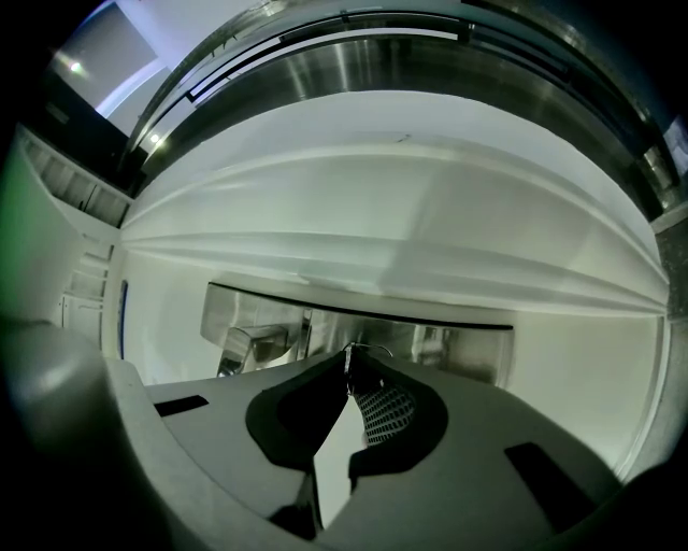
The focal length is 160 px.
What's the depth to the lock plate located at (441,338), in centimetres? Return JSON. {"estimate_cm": 10.7}
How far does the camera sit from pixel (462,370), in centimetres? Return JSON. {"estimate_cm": 9.9}
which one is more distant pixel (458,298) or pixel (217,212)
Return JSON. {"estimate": "pixel (217,212)"}
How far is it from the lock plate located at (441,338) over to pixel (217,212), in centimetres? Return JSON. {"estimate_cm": 23.5}
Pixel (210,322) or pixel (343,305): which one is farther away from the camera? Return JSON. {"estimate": "pixel (210,322)"}
